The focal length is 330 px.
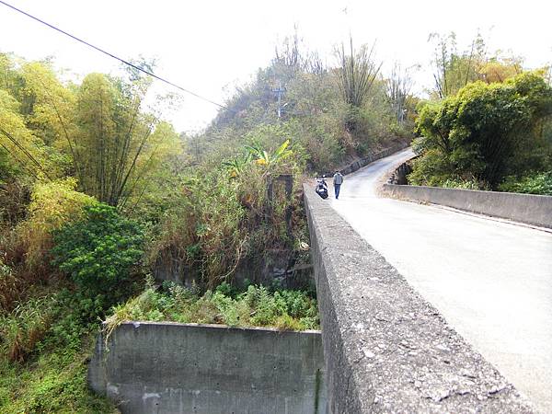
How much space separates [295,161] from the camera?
9742 millimetres

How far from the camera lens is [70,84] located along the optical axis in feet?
30.0

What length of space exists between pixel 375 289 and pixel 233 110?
24.7 meters

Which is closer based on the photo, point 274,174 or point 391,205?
point 274,174

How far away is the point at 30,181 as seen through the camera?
325 inches

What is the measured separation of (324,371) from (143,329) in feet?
10.8

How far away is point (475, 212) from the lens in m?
8.62

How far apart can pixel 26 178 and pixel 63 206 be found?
2.12 meters

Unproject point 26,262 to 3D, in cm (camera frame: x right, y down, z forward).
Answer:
(-610, 136, 796)

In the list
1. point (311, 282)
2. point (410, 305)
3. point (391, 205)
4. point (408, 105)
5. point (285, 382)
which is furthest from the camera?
point (408, 105)

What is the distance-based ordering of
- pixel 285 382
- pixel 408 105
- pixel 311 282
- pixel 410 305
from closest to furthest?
pixel 410 305, pixel 285 382, pixel 311 282, pixel 408 105

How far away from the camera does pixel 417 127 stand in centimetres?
1570

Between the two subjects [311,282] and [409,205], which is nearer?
[311,282]

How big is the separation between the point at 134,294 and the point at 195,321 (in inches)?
88.0

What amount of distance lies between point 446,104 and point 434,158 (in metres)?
2.40

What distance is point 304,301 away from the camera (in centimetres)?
635

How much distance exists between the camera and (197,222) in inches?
296

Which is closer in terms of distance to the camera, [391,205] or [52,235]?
[52,235]

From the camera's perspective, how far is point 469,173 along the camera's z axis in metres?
13.1

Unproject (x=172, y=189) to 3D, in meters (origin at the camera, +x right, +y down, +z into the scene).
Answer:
(-2.70, -0.44, 8.50)

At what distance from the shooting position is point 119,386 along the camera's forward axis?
6.00m

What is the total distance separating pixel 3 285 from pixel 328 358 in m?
8.84

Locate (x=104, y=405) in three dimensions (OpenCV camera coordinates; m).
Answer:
(-3.07, 3.54, 5.83)
